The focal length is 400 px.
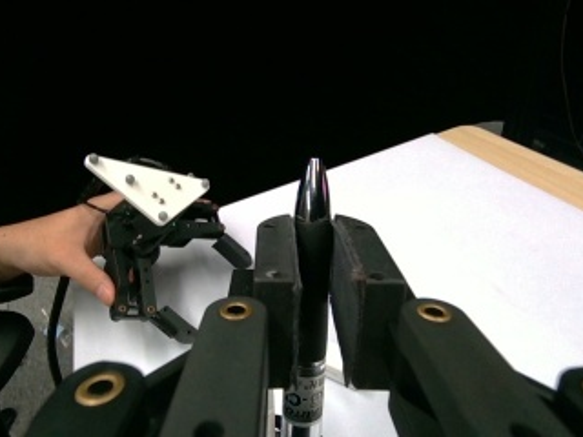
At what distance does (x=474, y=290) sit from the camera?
35.0 centimetres

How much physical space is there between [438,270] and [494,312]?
2.35 inches

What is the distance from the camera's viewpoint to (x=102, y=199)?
1.104 ft

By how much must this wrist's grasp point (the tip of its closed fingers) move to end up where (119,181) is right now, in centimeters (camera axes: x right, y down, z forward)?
(-12.7, -3.3, 16.5)

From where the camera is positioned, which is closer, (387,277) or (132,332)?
(387,277)

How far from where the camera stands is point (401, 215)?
441mm

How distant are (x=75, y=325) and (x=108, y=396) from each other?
1.205ft

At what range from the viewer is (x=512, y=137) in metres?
1.61

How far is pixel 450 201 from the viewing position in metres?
0.45

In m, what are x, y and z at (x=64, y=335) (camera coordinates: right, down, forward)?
(-0.649, 0.337, 1.097)

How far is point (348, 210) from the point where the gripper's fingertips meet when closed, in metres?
0.35

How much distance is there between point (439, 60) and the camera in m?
1.28

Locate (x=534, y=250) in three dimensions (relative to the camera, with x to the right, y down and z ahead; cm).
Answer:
(22.7, 3.0, 38.0)

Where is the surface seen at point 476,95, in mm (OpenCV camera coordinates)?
(655, -437, 1433)

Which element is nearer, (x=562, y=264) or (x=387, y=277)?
(x=387, y=277)

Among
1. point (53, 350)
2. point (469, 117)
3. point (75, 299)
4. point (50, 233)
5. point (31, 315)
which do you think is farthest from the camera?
point (469, 117)

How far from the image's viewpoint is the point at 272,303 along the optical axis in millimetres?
74

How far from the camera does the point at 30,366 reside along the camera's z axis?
109.9 centimetres

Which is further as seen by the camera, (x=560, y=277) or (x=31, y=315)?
(x=31, y=315)

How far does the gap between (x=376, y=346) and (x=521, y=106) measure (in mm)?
1757

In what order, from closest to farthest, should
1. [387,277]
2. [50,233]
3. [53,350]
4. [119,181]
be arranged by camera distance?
1. [387,277]
2. [119,181]
3. [50,233]
4. [53,350]

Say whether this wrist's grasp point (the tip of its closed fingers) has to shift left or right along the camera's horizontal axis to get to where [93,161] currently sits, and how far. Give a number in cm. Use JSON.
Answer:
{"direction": "left", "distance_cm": 14.2}

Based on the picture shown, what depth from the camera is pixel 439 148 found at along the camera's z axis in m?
0.55

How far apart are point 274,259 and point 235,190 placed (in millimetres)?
1077

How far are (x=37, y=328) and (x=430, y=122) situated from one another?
1467 mm

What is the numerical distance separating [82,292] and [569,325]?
0.44m

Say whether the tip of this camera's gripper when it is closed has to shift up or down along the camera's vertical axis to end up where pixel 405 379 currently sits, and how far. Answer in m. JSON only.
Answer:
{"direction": "down", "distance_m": 0.020}
